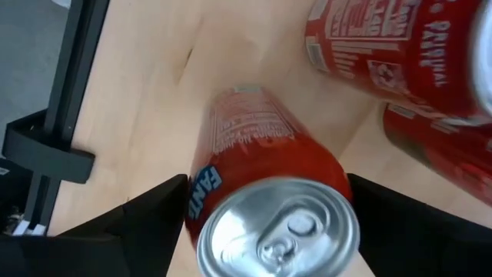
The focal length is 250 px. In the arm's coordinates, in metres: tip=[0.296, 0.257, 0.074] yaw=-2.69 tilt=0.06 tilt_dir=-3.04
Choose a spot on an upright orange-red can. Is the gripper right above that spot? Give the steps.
Upright orange-red can: pixel (261, 201)
Going straight down, the gripper lands at: (267, 182)
Gap right in the image ~ -0.007 m
Gap up in the image ~ 0.015 m (measured in the arm's xy plane; from this camera angle, the point appears below the landing spot)
Image right, in the arm's axes = (cos(yaw), sin(yaw)) = (cos(-2.69), sin(-2.69)) = (-0.900, -0.436)
Image up, in the arm's axes = (-sin(yaw), cos(yaw)) = (0.436, -0.900)
Move = gap right * image right + gap up * image up = -0.007 * (-0.900, -0.436) + 0.015 * (0.436, -0.900) = (0.013, -0.010) m
Goal = tip + move = (0.296, 0.257) + (0.013, -0.010) = (0.309, 0.247) m
Length of the move = sqrt(0.013**2 + (-0.010)**2) = 0.016 m
Lined up (within 0.02 m)? 0.016 < 0.02, so yes
